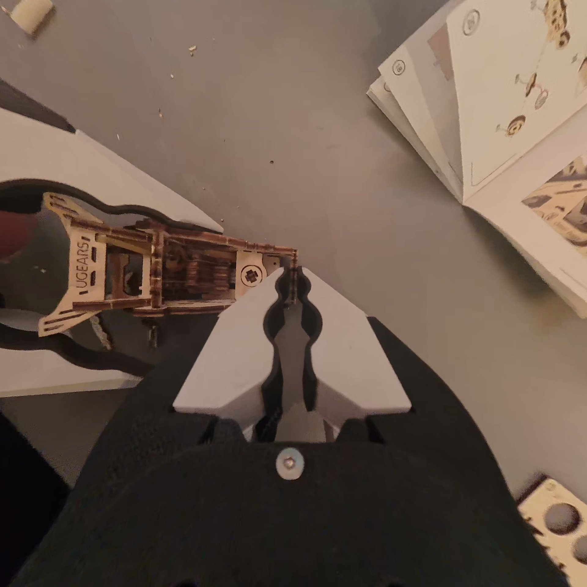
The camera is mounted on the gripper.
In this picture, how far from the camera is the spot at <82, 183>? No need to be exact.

It's 9 cm away.

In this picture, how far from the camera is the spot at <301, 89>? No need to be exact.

It's 15 cm away.

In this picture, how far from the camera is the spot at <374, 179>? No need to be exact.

It's 15 cm away.

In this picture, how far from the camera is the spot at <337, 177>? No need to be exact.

It's 15 cm away.

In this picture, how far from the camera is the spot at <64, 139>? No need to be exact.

It's 9 cm away.

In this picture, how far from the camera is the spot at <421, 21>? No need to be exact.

It's 14 cm away.

